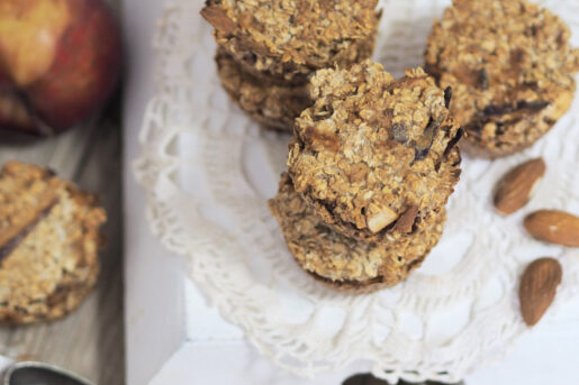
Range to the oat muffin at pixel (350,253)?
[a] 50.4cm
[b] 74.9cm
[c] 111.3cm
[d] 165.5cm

[a] 50.4cm

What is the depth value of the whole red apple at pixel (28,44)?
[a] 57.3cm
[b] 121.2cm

[a] 57.3cm

